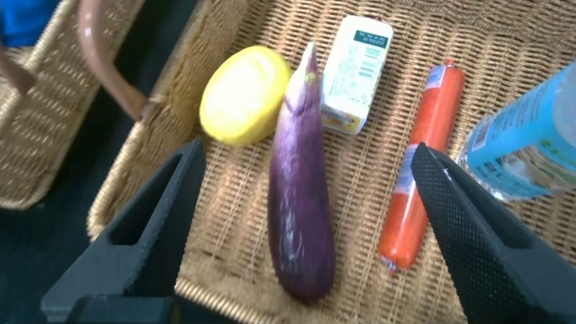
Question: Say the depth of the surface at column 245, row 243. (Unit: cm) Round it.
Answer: 24 centimetres

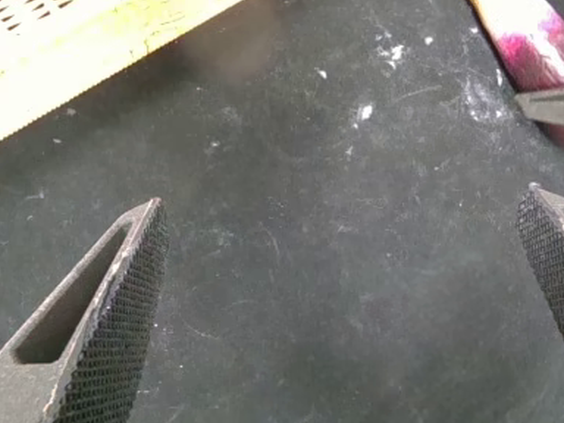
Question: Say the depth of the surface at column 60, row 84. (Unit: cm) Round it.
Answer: 25 centimetres

